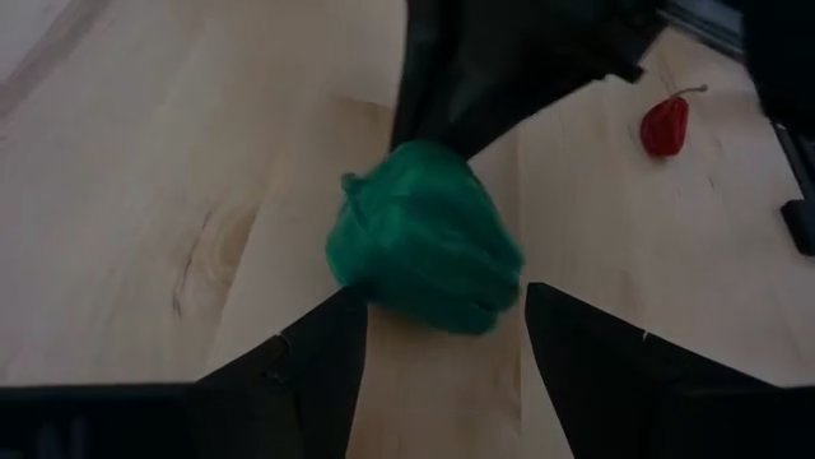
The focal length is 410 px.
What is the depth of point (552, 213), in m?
0.17
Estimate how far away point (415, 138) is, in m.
0.12
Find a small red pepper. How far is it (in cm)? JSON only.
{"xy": [665, 124], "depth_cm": 19.2}
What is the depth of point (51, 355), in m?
0.11
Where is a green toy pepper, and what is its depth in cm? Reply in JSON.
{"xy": [427, 236], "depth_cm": 10.1}
